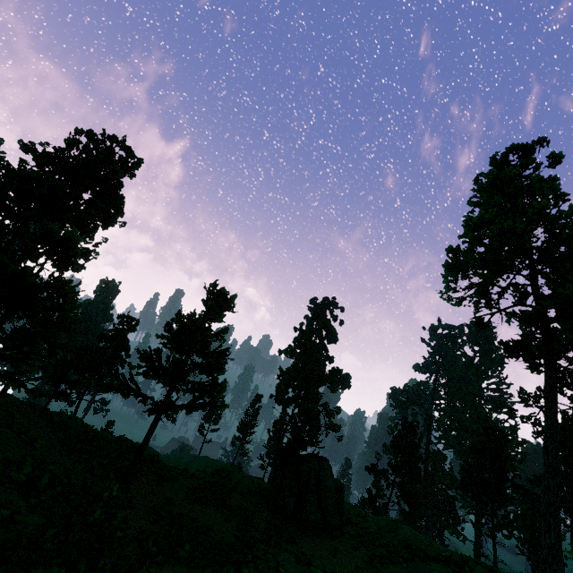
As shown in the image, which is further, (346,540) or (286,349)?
(286,349)

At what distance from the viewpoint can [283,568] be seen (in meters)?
11.8

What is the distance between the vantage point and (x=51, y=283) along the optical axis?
27.3ft

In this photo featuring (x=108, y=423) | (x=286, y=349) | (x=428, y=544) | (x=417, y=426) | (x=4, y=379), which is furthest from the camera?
(x=286, y=349)

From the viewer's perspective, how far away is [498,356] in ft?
248

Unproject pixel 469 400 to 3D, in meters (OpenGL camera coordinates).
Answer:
(45.61, -28.44, -71.38)

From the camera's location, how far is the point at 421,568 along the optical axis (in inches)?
538

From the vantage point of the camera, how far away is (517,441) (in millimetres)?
69750

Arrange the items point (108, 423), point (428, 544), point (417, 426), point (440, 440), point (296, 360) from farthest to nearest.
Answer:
point (440, 440), point (296, 360), point (417, 426), point (108, 423), point (428, 544)

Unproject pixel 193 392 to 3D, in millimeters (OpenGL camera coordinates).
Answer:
(-5311, -6081, -16422)

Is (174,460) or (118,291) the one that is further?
(118,291)

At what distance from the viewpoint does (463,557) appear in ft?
49.1

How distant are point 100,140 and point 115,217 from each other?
24.8 ft

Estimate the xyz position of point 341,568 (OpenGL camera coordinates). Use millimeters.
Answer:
(2583, -13249, -13438)

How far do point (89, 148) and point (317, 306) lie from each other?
162 feet

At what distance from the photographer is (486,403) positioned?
77562mm

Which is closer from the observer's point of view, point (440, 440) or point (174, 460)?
point (174, 460)

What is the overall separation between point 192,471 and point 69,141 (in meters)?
30.1

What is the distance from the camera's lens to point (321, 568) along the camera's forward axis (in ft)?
43.5

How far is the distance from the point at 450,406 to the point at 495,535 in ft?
117

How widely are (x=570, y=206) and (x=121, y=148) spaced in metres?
35.2

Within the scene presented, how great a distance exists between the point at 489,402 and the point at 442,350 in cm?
1846

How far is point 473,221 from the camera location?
60.2ft
